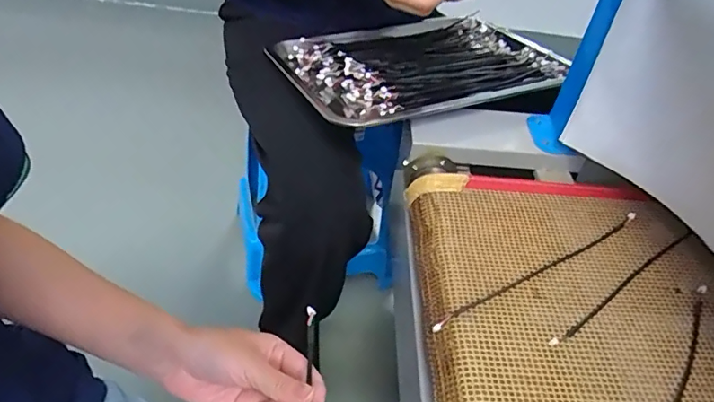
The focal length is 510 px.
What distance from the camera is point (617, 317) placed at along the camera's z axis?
465 mm

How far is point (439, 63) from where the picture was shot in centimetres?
73.2

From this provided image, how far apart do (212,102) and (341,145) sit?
5.612ft

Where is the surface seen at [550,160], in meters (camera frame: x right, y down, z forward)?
(0.237, -0.050, 0.620)

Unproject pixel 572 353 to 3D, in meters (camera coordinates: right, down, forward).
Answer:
(0.183, 0.130, 0.432)

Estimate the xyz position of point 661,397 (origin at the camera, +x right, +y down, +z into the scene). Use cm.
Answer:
(24.9, 16.1, 41.5)

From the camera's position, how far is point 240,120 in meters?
2.267

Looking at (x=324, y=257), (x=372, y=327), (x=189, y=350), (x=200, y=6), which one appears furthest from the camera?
(x=200, y=6)

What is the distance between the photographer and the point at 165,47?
2156 millimetres

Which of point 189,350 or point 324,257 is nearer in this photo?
point 189,350

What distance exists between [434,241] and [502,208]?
94 millimetres

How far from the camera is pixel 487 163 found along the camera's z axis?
61.7cm

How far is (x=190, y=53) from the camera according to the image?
84.55 inches

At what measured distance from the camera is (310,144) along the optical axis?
636 millimetres

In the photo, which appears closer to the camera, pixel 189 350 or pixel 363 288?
pixel 189 350

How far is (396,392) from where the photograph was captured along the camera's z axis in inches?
42.48

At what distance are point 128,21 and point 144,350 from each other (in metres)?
2.110

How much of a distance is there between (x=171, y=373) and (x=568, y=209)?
43.2cm

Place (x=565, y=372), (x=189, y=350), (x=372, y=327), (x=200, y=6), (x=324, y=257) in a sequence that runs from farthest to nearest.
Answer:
(x=200, y=6) > (x=372, y=327) > (x=324, y=257) > (x=565, y=372) > (x=189, y=350)

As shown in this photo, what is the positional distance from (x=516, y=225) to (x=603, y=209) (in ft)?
0.368

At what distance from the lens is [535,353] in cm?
42.8

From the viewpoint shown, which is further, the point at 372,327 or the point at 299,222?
the point at 372,327

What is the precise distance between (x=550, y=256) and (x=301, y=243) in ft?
0.995
